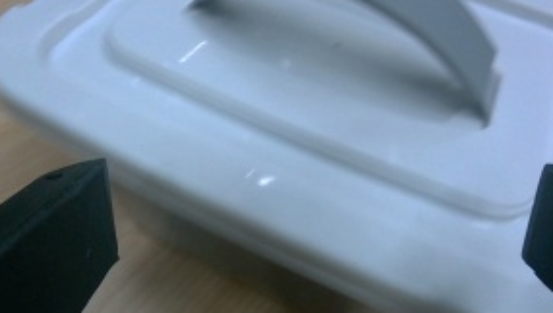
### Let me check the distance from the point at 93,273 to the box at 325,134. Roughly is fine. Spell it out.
Nine centimetres.

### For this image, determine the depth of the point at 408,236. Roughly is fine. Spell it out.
Thirteen centimetres.

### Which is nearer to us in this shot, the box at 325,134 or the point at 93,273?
The point at 93,273.

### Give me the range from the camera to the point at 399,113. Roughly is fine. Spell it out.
Fifteen centimetres.

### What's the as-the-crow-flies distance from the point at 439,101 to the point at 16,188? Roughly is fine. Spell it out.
Twenty-six centimetres.

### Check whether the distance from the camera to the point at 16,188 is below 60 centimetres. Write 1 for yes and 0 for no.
1

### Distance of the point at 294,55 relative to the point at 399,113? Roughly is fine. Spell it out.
Five centimetres.

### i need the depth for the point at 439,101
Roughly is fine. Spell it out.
Sixteen centimetres.

